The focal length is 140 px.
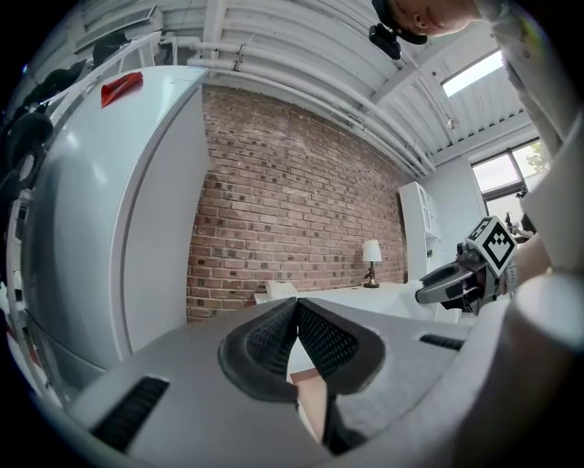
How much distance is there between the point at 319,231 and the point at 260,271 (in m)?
0.502

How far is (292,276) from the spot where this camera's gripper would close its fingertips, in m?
0.789

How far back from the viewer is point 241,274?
2.453ft

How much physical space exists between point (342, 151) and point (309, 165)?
52.4 cm

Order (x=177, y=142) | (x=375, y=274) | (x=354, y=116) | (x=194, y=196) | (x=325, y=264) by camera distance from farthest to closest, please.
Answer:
1. (x=354, y=116)
2. (x=375, y=274)
3. (x=325, y=264)
4. (x=194, y=196)
5. (x=177, y=142)

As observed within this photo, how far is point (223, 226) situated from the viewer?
0.749 m

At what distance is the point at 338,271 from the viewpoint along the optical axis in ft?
3.306

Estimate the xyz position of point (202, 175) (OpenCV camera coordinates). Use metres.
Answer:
(-0.486, -0.303, 0.626)

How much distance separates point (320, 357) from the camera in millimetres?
67

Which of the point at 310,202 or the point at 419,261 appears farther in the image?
the point at 419,261

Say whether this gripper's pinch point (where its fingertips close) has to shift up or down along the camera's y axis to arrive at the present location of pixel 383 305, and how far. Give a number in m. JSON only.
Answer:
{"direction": "down", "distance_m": 0.304}

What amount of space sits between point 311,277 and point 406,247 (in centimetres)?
148.3

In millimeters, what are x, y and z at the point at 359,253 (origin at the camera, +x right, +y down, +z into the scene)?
(581, 183, 1127)

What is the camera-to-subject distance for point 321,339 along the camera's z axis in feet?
0.225

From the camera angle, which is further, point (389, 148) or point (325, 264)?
point (389, 148)

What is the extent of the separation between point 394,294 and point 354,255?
17.77 inches

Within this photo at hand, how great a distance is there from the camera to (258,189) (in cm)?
86.5

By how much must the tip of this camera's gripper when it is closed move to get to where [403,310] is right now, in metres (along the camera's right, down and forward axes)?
(0.482, 0.292, 0.358)

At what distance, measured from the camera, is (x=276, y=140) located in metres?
0.979

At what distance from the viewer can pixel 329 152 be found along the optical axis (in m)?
1.186

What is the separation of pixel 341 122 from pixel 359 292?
1.853 meters

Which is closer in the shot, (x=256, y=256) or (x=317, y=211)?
(x=256, y=256)

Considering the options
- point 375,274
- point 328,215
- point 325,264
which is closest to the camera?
point 325,264

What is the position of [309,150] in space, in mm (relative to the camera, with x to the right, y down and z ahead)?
(142, -717, 1091)

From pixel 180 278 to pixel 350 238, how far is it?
1.172m

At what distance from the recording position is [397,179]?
5.561 feet

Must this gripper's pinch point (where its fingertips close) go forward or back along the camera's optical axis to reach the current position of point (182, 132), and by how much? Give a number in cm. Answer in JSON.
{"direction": "forward", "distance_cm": 19.4}
